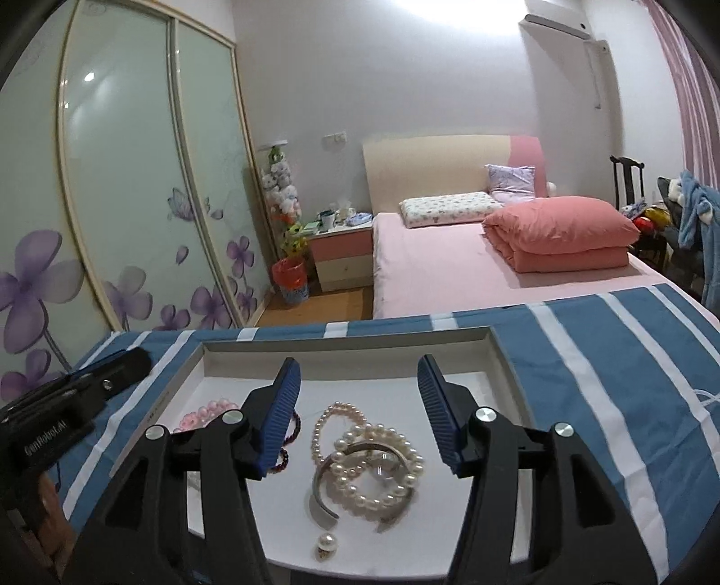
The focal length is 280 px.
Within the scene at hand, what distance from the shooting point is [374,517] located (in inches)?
5.34

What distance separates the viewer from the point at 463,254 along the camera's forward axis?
1.232 meters

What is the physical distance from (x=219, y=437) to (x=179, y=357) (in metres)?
0.351

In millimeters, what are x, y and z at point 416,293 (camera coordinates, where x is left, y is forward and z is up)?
(-207, 1015, -4)

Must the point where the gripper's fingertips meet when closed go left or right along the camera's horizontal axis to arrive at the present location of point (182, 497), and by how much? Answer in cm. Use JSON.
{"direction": "left", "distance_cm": 5.3}

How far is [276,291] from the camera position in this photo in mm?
2232

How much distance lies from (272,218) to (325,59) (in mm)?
1384

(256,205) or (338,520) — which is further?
(256,205)

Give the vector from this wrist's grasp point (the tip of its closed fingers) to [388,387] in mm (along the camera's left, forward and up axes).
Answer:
(-25, 115, -51)

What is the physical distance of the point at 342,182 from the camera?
2.037 meters

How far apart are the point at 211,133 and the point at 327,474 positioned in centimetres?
192.8

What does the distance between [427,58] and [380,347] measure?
228.9 centimetres

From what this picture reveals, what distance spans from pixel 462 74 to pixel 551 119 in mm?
864

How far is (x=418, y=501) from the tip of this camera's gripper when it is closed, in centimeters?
10.9

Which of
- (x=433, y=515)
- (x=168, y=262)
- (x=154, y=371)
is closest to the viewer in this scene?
(x=433, y=515)

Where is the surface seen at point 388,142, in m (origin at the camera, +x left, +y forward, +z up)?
(-0.212, 1.839, 1.106)

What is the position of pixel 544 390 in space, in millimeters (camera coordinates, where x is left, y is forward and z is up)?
(-164, 196, -88)

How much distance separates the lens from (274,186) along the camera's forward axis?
6.195 feet

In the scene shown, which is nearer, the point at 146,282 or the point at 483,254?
the point at 146,282

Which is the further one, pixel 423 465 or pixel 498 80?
pixel 498 80

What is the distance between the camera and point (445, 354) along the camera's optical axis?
254 mm

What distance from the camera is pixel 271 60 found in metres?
1.576

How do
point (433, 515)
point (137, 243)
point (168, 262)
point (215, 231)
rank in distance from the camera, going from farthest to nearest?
point (215, 231), point (168, 262), point (137, 243), point (433, 515)

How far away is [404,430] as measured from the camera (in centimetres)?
19.9

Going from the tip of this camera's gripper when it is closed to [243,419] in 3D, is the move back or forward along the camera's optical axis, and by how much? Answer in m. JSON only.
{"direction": "back", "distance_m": 0.056}

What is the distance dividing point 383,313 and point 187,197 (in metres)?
1.219

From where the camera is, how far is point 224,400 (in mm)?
234
